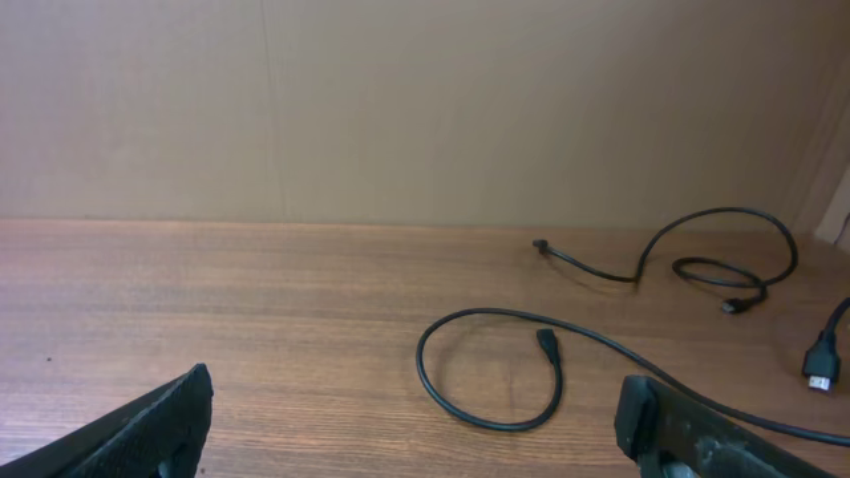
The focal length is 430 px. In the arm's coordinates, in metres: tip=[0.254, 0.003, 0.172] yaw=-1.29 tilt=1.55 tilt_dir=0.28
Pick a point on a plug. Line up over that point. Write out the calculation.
Plug: pixel (821, 365)
Going straight down, the gripper lands: below the image
Error right in the image: about 0.333 m
Error up in the image: about 0.204 m
Image right, in the arm's axes = (cos(yaw), sin(yaw)) = (cos(-1.29), sin(-1.29)) = (0.277, -0.961)
Image up, in the arm's axes = (-sin(yaw), cos(yaw)) = (0.961, 0.277)
Move = error right * image right + error up * image up = 0.333 * (0.277, -0.961) + 0.204 * (0.961, 0.277) = (0.288, -0.264) m
Target = tip + move = (0.254, 0.003) + (0.288, -0.264) = (0.542, -0.261) m
Distance to move = sqrt(0.288^2 + (-0.264)^2) = 0.391 m
Lined up already (within 0.02 m)? 0.391 >= 0.02, so no
